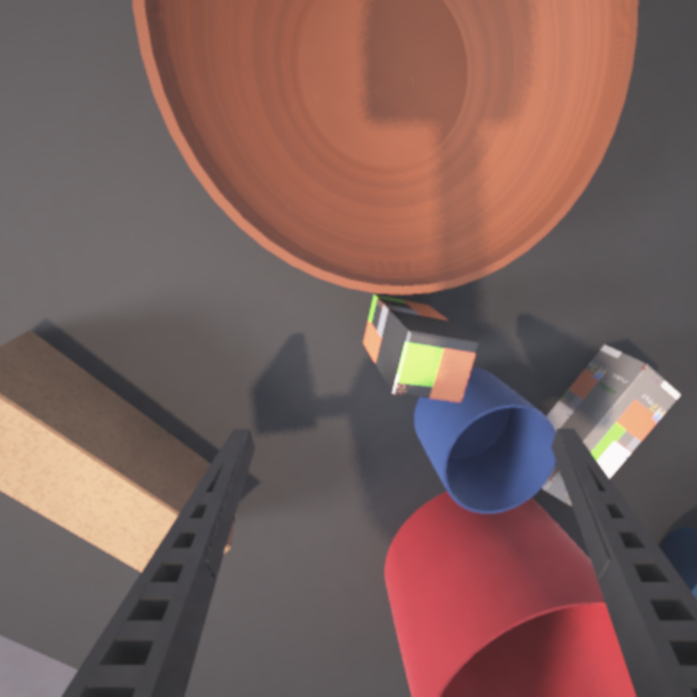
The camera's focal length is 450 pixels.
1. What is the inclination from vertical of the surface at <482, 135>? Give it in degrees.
roughly 64°
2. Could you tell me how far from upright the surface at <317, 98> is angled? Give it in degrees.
roughly 90°
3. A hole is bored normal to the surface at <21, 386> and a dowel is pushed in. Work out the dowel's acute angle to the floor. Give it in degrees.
roughly 0°
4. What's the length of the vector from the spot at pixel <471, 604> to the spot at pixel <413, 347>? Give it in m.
roughly 0.115 m
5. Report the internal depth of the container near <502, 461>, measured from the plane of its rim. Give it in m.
roughly 0.041 m
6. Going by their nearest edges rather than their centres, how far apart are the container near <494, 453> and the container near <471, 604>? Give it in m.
roughly 0.017 m
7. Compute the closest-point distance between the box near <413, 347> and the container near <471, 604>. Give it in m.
roughly 0.085 m
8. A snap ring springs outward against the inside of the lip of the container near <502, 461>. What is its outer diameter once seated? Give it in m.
roughly 0.051 m
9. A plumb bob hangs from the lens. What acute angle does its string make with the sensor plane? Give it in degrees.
roughly 70°
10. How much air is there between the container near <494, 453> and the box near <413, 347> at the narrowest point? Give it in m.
roughly 0.018 m
